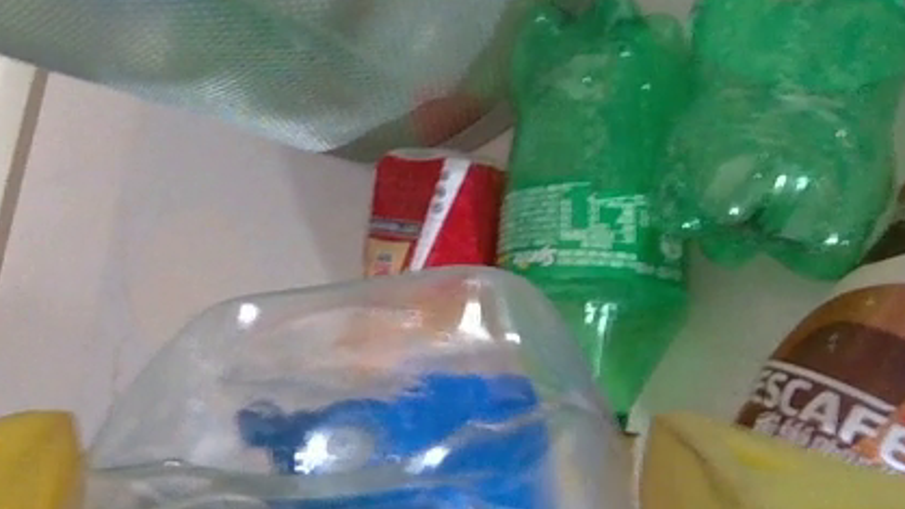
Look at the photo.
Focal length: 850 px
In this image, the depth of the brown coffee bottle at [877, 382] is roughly 7.8 in.
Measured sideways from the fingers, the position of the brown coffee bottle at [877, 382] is 4.8 in to the right.
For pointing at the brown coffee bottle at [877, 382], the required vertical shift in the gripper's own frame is down.
